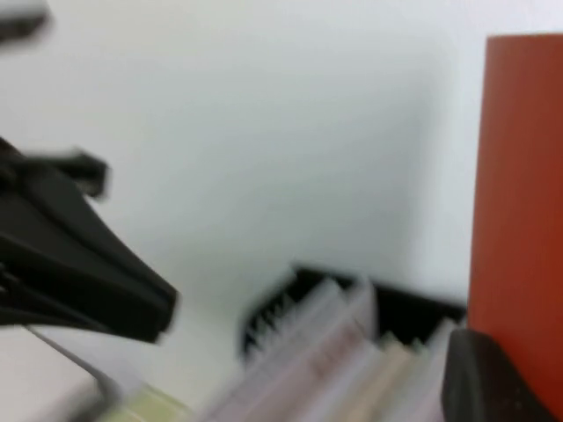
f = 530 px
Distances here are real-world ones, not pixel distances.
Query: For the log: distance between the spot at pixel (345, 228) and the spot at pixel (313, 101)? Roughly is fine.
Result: 5 inches.
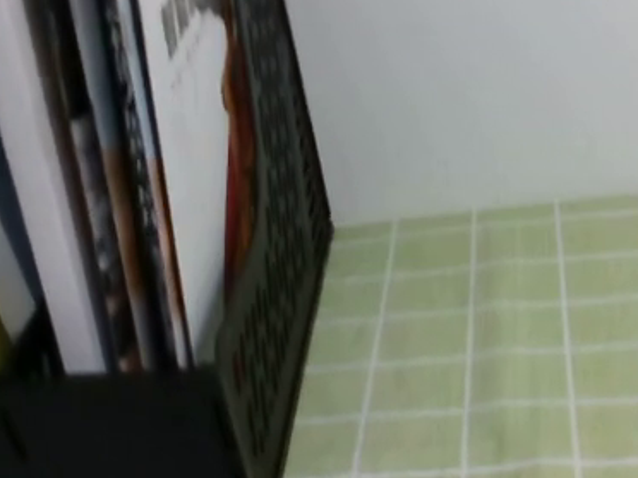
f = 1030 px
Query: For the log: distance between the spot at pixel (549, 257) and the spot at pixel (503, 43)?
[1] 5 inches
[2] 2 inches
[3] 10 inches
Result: 1
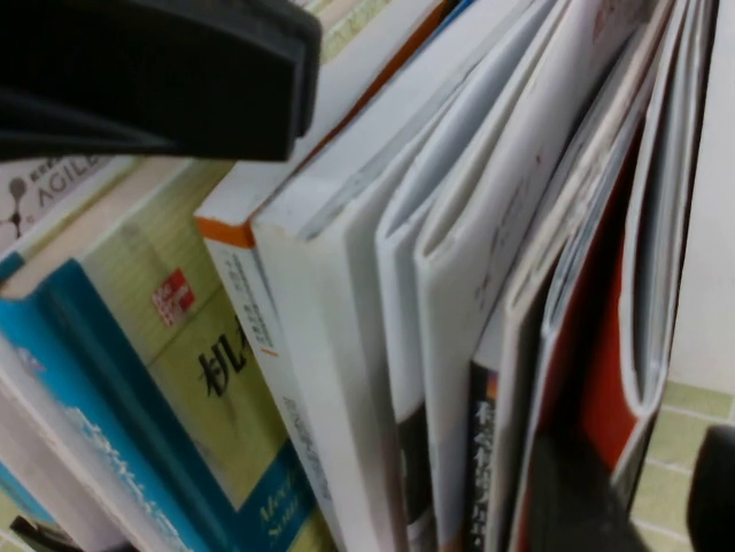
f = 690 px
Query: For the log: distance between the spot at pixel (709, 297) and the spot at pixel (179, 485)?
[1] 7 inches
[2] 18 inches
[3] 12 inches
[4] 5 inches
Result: 3
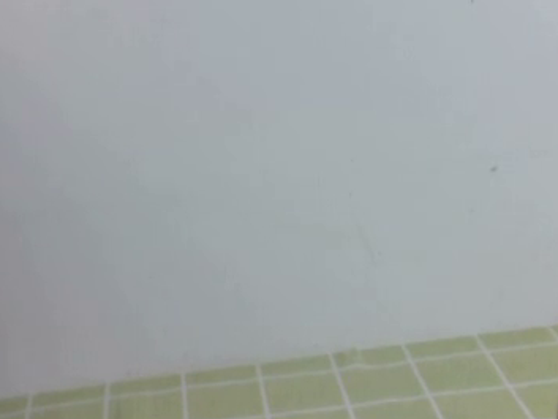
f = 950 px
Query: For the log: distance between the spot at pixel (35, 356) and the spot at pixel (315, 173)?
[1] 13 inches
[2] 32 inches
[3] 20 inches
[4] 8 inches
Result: 4
